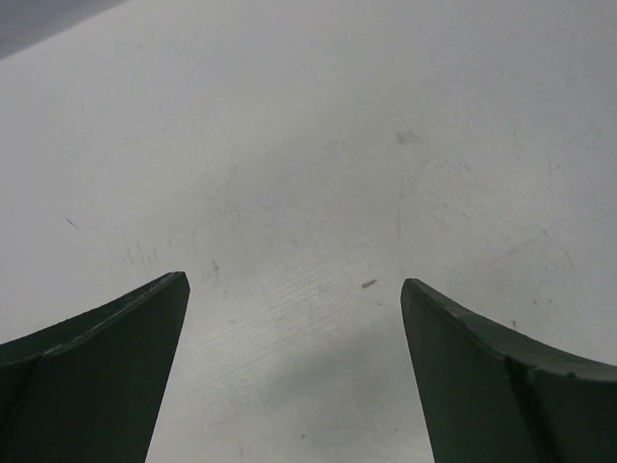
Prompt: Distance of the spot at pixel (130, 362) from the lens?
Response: Roughly 10.3 cm

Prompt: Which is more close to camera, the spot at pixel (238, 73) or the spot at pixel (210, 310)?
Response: The spot at pixel (210, 310)

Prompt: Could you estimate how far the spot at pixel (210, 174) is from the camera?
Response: Roughly 34.3 cm

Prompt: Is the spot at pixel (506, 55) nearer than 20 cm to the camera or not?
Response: No

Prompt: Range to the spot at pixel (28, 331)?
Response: Roughly 31.7 cm

